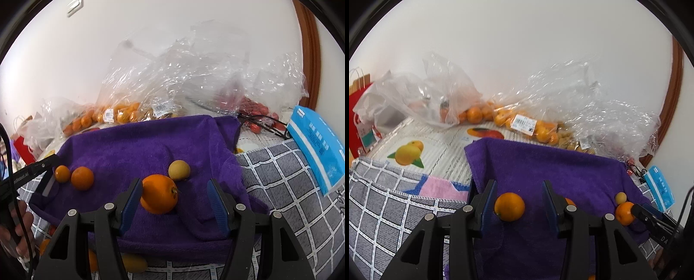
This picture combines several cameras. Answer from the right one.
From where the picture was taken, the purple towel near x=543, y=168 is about 23.1 centimeters away.
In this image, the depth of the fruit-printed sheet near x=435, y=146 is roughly 21.1 centimeters.
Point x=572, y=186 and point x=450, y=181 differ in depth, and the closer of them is point x=450, y=181.
